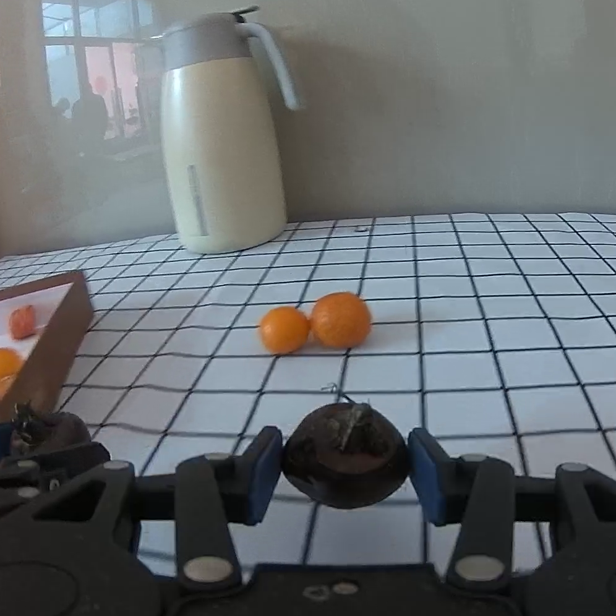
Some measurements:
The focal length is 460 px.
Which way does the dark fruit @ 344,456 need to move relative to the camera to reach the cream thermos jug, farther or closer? farther
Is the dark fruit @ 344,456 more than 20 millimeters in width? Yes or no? Yes
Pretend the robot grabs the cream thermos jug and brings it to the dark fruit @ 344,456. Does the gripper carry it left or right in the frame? right
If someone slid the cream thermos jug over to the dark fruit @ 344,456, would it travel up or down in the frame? down
